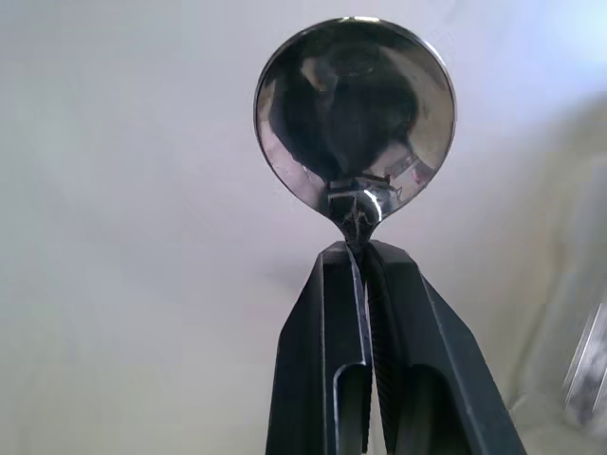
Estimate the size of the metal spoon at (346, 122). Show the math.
Actual size ~ 4.7 cm
Edges: (285, 184), (426, 43)
Apparent size = sqrt((426 - 285)**2 + (184 - 43)**2) = 199 px
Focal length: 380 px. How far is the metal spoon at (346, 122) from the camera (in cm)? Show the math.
Distance from the camera = focal length * actual size / apparent size = 380 * 4.7 / 199 = 9.0 cm
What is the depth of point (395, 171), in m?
0.095
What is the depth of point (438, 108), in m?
0.092
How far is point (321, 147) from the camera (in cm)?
9.4
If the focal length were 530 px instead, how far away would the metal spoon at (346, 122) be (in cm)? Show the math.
Distance from the camera = focal length * actual size / apparent size = 530 * 4.7 / 199 = 12.5 cm
